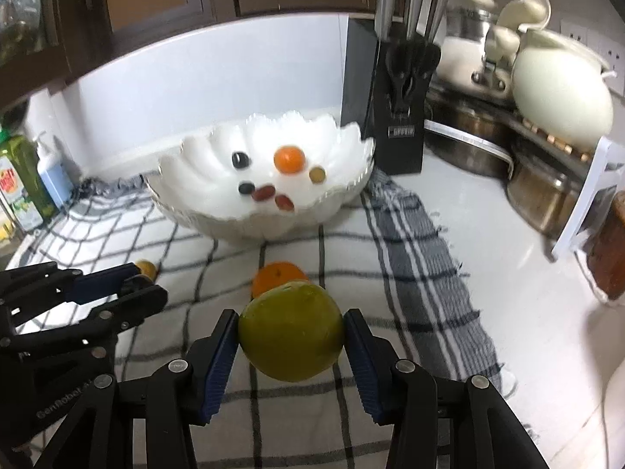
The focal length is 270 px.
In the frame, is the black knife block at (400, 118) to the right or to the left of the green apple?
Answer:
Right
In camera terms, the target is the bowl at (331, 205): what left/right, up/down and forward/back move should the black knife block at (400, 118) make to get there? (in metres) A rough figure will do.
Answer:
0.11 m to the left, 0.13 m down, 0.07 m back
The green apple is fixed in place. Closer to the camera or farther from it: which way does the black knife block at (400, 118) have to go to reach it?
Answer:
Closer
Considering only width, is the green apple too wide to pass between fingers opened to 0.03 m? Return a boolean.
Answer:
True
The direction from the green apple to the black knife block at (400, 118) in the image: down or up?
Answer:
Up
